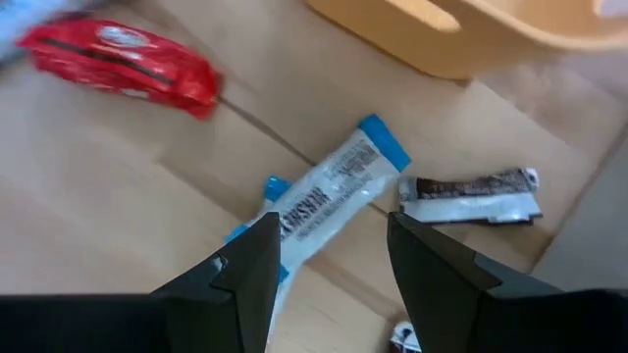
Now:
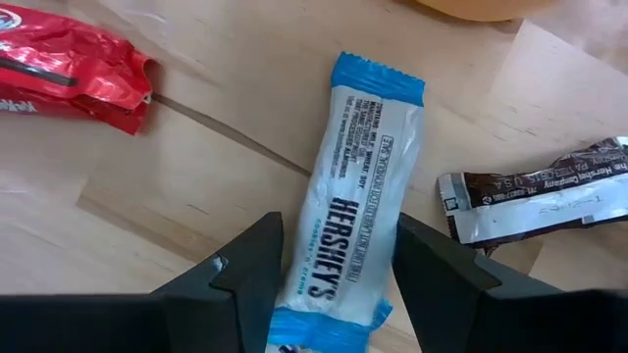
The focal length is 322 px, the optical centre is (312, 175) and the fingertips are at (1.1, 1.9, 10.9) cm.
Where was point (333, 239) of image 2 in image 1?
[303, 209]
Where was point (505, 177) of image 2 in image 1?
[441, 183]
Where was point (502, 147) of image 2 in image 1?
[446, 162]
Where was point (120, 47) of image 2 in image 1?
[203, 65]
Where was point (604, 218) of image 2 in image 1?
[504, 220]
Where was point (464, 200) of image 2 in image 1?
[413, 195]
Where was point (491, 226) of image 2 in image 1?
[426, 214]
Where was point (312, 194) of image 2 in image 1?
[307, 177]
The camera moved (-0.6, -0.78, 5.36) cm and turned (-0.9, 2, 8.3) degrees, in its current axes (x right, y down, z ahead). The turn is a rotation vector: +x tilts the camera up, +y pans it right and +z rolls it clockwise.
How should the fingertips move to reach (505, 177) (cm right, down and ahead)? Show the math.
In image 1: (441, 183)
Lens distortion: small
Corrected for the turn = (441, 183) rotated by (0.9, -2, -8.3) degrees = (428, 160)
Shift in x = 428 - 505 = -77 px
Pixels from centre = 428 - 312 = 116 px
Depth = (focal length × move right - pixels from centre × move ahead) / shift = (322 × (-0.6) - 116 × 5.36) / (-77) = (-193.2 - 621.76) / (-77) = -814.96 / (-77) = 10.6 cm
Right of the camera = (x - centre x) × depth / focal length = (505 - 312) × 10.6 / 322 = 6.4 cm
Down from the camera = (y - centre y) × depth / focal length = (177 - 175) × 10.6 / 322 = 0.1 cm
Offset = (right, down, depth) - fingertips = (6.4, 0.1, 10.6) - (1.1, 1.9, 10.9) = (5.3, -1.8, -0.3) cm
Would the fingertips close on that exact spot? no
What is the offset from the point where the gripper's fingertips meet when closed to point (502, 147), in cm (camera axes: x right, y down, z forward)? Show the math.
In image 1: (446, 162)
Lens distortion: small
Corrected for the turn = (446, 162) rotated by (0.9, -2, -8.3) degrees = (430, 139)
Shift in x = 430 - 502 = -72 px
Pixels from centre = 430 - 312 = 118 px
Depth = (focal length × move right - pixels from centre × move ahead) / shift = (322 × (-0.6) - 118 × 5.36) / (-72) = (-193.2 - 632.48) / (-72) = -825.68 / (-72) = 11.5 cm
Right of the camera = (x - centre x) × depth / focal length = (502 - 312) × 11.5 / 322 = 6.8 cm
Down from the camera = (y - centre y) × depth / focal length = (147 - 175) × 11.5 / 322 = -1.0 cm
Offset = (right, down, depth) - fingertips = (6.8, -1.0, 11.5) - (1.1, 1.9, 10.9) = (5.7, -2.9, 0.6) cm
Would the fingertips close on that exact spot? no
